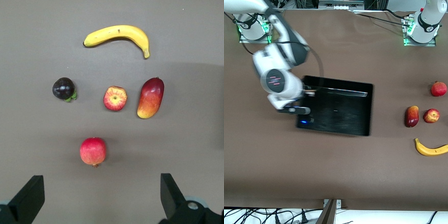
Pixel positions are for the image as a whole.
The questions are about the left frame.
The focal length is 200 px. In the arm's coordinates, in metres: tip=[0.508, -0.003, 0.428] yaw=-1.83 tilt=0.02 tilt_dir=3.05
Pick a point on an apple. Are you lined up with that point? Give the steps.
Apple: at (115, 98)
Spot straight below the gripper: (112, 111)
Error right in the picture ≈ 0.010 m
Error up in the picture ≈ 0.036 m
Picture right, in the arm's axes = (cos(yaw), sin(yaw)) = (cos(-1.83), sin(-1.83)) = (-0.256, -0.967)
Picture up, in the arm's axes = (-sin(yaw), cos(yaw)) = (0.967, -0.256)
Move = error right * picture right + error up * picture up = 0.010 * (-0.256, -0.967) + 0.036 * (0.967, -0.256) = (0.032, -0.019) m
Target = tip + move = (0.508, -0.003) + (0.032, -0.019) = (0.540, -0.022) m
Length of the move = sqrt(0.032^2 + (-0.019)^2) = 0.037 m
Lined up (within 0.02 m)? 0.037 >= 0.02, so no
